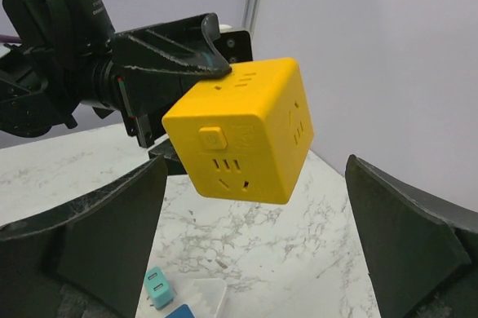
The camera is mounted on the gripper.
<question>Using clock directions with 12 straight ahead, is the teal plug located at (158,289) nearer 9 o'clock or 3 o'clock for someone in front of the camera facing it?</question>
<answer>3 o'clock</answer>
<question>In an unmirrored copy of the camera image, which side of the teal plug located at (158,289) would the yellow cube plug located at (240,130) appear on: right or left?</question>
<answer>right</answer>
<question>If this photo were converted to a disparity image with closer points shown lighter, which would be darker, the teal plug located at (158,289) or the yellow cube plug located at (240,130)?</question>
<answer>the teal plug</answer>
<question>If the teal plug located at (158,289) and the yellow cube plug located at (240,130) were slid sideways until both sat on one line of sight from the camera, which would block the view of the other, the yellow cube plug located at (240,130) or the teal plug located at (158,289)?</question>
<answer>the yellow cube plug</answer>
